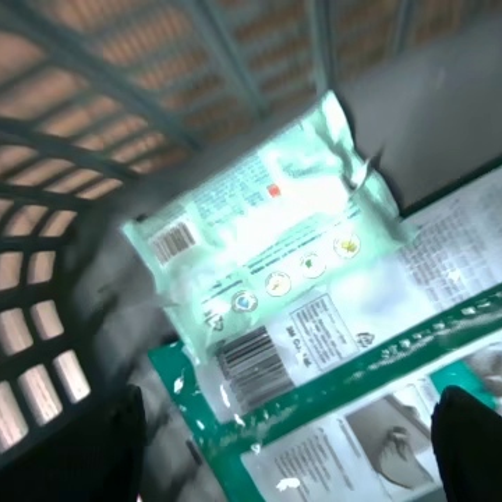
| the pale green packet @ (x=289, y=221) depth estimate | 22 centimetres |
